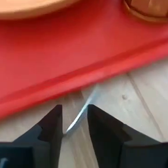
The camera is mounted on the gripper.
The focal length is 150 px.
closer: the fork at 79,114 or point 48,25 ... The fork at 79,114.
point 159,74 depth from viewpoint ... 0.139 metres.
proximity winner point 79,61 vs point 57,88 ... Point 57,88.
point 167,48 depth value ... 0.121 metres.
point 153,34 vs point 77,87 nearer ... Point 77,87.
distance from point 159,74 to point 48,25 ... 0.109 metres.
